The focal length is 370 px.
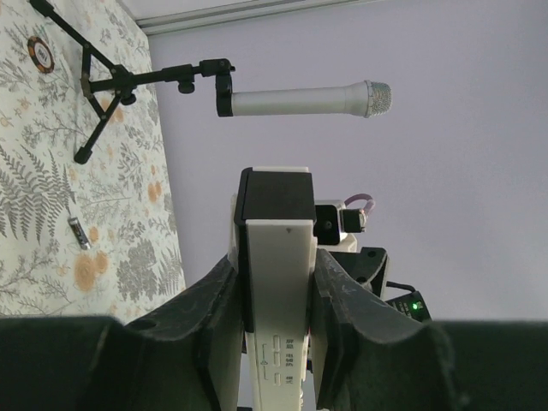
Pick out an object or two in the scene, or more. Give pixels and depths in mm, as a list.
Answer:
- remote control (278, 244): 104 mm

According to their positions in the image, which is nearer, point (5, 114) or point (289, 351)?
point (289, 351)

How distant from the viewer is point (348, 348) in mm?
60

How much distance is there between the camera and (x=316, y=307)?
10.7 cm

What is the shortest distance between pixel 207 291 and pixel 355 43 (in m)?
0.857

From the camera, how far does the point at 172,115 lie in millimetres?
856

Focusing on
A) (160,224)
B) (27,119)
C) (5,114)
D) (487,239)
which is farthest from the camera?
(487,239)

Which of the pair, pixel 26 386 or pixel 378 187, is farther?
pixel 378 187

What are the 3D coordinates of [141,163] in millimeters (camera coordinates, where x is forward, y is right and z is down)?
(689, -244, -78)

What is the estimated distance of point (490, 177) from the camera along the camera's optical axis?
0.805 m

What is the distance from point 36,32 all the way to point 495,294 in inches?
37.28

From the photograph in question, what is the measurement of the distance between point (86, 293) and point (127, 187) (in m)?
0.211

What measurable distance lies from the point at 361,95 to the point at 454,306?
0.574 metres

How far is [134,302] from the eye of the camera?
0.568 meters

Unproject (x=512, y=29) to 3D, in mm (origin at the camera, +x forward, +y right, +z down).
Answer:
(803, 536, -395)

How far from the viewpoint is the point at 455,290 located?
0.809 metres

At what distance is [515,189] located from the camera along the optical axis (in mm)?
800

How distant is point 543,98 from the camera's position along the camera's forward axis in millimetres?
797
